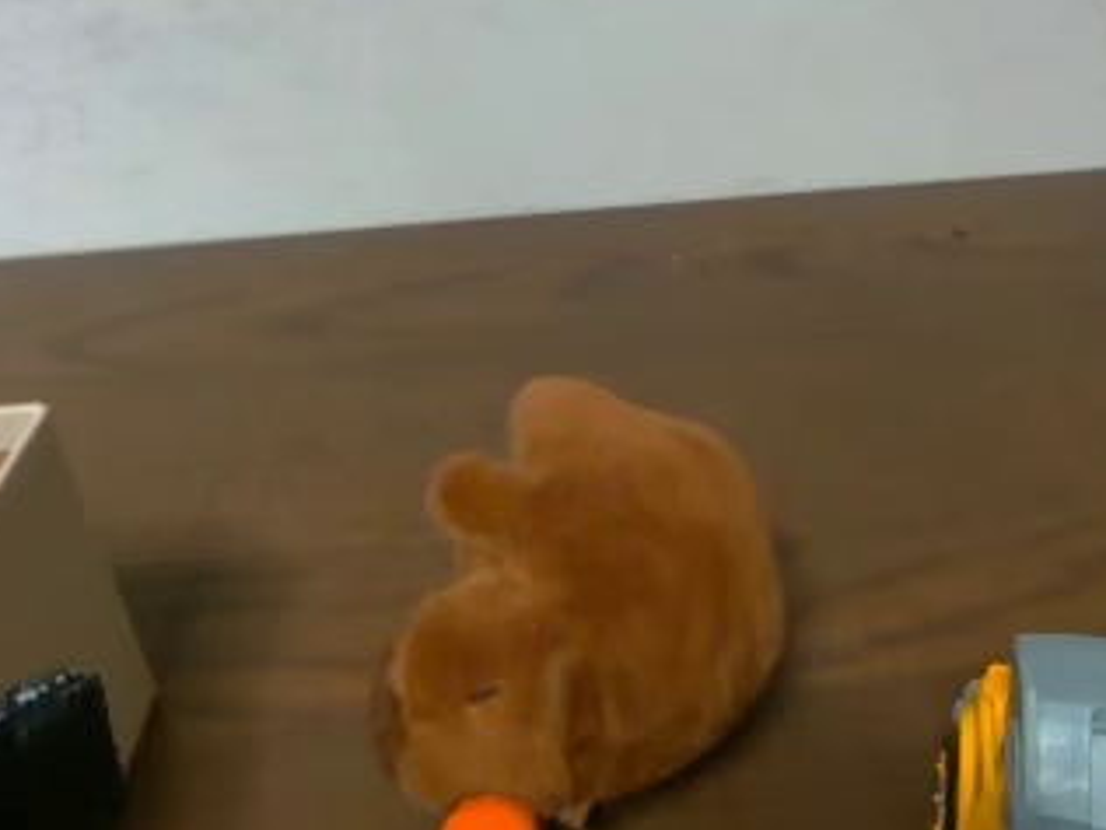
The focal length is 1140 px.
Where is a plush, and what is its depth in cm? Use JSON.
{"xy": [600, 600], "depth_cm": 26.2}
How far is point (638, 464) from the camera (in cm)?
28.1
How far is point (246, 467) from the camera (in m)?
0.435
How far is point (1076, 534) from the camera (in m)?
0.371
